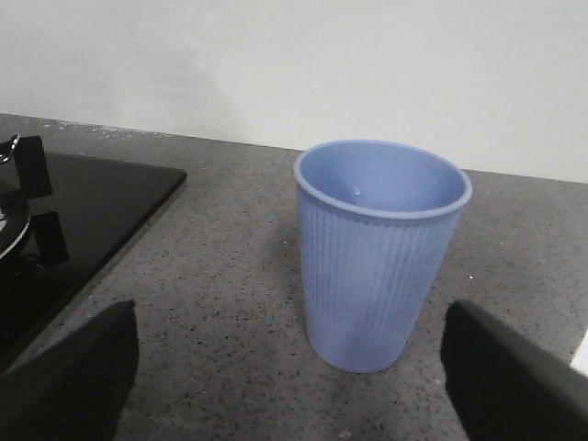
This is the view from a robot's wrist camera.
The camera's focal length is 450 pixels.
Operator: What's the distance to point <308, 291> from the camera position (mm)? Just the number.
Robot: 236
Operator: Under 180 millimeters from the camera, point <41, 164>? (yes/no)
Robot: No
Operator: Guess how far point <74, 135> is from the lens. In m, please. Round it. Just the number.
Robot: 0.50
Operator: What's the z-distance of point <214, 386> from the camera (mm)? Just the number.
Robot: 230
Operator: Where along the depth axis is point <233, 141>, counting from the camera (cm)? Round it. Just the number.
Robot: 51
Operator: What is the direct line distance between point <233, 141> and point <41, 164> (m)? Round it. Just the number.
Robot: 0.22
